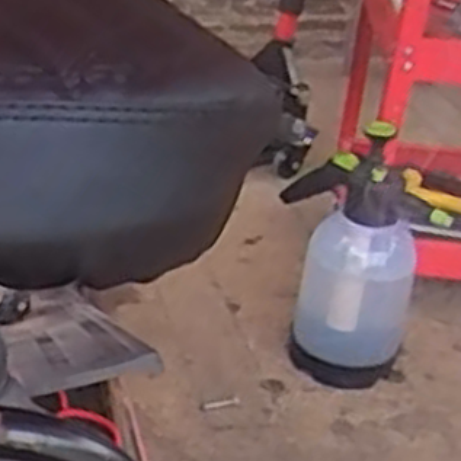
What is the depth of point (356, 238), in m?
1.35
